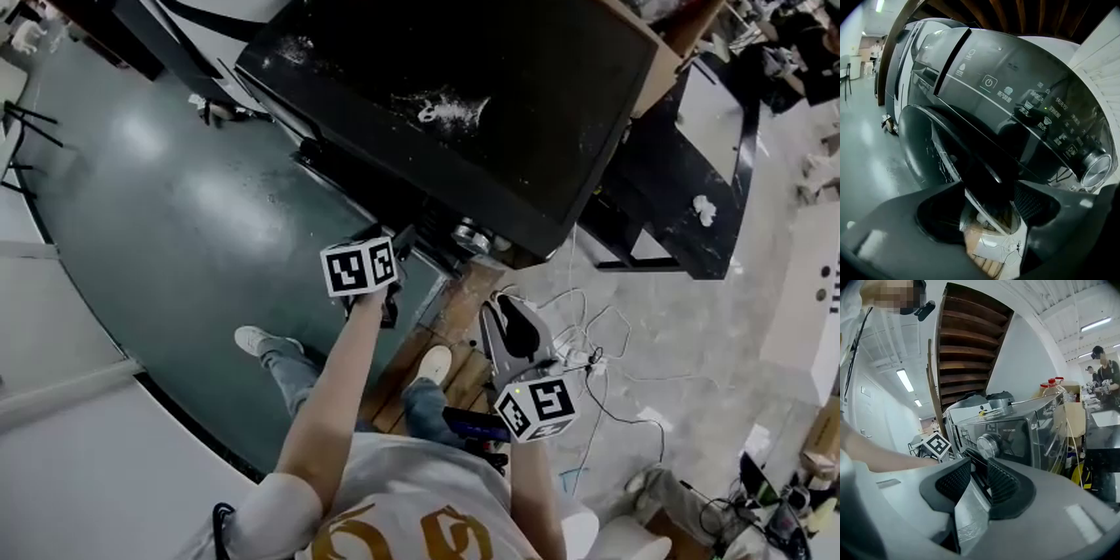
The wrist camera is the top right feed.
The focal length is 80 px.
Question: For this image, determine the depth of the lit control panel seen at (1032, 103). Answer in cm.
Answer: Approximately 7.5 cm.

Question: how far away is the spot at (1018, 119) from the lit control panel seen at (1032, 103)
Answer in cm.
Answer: That's roughly 2.3 cm.

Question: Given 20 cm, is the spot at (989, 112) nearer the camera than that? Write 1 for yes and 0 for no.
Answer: 1

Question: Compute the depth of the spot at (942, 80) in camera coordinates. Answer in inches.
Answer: Around 4.6 in.

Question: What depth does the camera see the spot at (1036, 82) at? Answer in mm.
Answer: The camera is 65 mm from the spot at (1036, 82).

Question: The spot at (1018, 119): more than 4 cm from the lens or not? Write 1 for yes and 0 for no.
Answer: 1

